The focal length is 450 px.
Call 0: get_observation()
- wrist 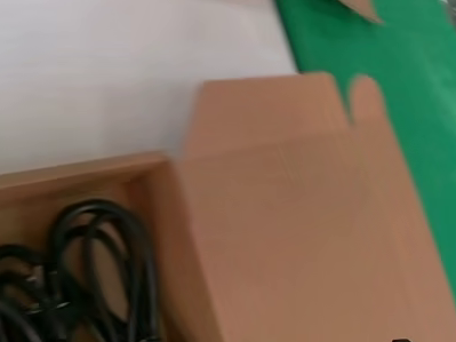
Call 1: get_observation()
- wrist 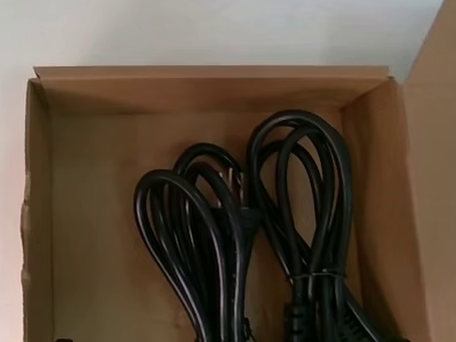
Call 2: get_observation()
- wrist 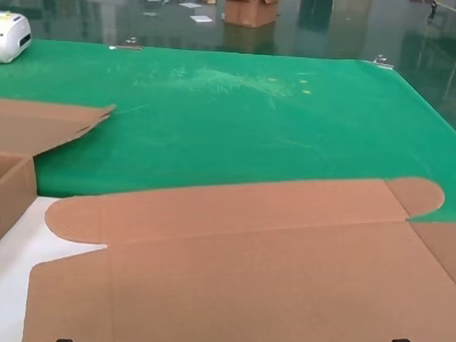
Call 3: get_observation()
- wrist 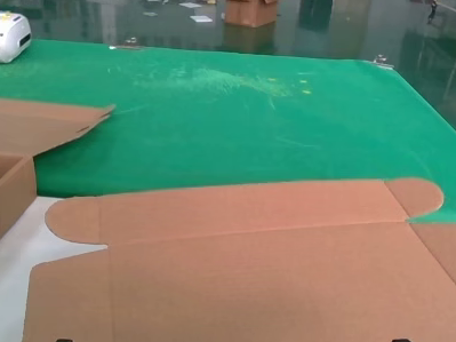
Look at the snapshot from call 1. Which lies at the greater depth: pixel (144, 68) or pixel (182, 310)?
Pixel (182, 310).
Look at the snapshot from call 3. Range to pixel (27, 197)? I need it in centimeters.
46.4 centimetres.
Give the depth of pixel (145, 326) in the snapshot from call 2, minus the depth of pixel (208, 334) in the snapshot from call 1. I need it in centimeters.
11.9 centimetres.
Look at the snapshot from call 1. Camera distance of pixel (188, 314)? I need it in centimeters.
21.6 centimetres.
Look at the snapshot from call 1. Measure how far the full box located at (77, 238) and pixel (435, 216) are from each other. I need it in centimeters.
18.0 centimetres.
